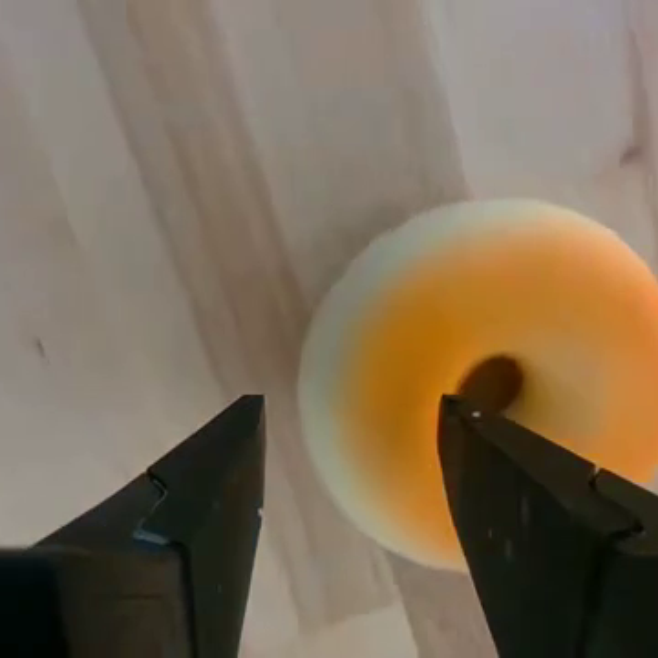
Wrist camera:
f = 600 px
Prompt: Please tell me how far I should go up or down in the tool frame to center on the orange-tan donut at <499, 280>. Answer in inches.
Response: 0.9 in up

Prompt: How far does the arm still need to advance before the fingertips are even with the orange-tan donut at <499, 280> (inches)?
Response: 0.7 in

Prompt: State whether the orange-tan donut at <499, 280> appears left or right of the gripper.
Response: right

